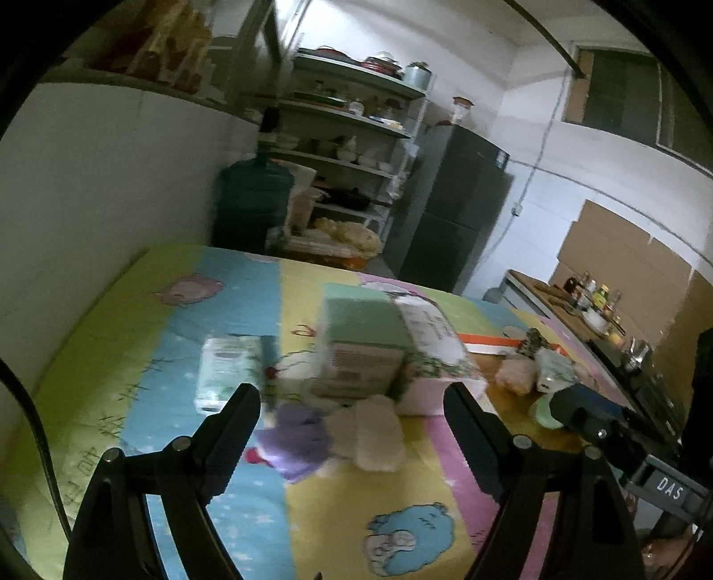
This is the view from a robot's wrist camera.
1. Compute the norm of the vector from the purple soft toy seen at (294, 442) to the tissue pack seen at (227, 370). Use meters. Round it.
0.08 m
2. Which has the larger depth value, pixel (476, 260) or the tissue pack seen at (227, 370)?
pixel (476, 260)
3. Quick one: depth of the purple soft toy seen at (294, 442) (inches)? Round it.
6 in
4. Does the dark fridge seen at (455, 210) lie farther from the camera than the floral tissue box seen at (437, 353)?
yes
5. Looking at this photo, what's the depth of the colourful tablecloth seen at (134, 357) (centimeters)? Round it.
19 cm
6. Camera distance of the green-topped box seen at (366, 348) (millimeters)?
209 mm
